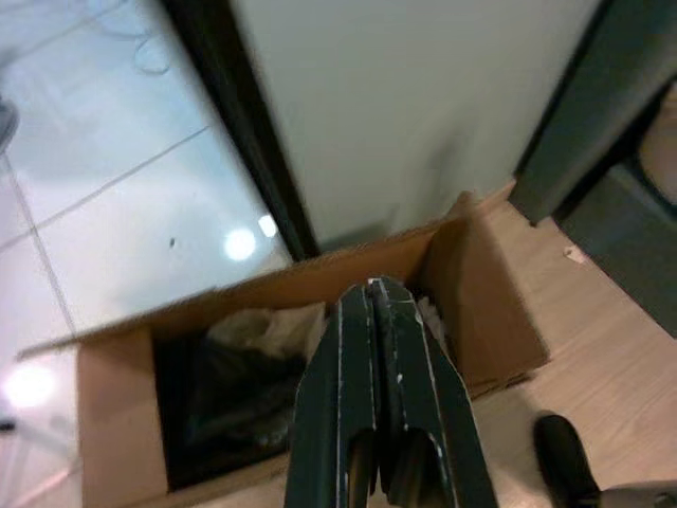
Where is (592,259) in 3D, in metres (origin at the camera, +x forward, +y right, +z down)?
(0.787, 0.464, 0.010)

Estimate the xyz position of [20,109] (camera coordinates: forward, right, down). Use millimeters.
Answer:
(1045, -779, -353)

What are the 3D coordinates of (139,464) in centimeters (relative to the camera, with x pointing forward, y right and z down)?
(41.1, -19.3, 20.1)

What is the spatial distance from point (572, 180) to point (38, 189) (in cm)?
107.4

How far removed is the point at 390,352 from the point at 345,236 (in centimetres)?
51.7

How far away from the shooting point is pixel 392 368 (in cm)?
7.2

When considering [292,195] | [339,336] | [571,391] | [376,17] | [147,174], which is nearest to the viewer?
[339,336]

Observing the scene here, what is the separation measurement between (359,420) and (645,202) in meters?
0.712

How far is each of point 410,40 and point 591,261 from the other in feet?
2.049

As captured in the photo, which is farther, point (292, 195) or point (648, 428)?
point (648, 428)

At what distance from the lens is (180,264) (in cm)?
84.6

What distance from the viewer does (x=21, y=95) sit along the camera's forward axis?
106.7 centimetres

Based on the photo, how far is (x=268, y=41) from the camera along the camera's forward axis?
274mm

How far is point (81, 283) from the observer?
0.851 meters

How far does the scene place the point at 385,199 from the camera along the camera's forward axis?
0.574m

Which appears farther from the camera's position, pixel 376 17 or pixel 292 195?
pixel 292 195

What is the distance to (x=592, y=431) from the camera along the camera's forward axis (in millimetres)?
674

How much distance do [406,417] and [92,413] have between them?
18.37 inches

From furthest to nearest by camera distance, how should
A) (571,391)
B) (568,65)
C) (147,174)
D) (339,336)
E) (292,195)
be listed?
(147,174) > (571,391) > (568,65) > (292,195) > (339,336)

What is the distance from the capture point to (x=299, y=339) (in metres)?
0.552

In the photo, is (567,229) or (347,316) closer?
(347,316)

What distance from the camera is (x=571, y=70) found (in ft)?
1.834

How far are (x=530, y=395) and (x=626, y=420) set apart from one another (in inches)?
5.76
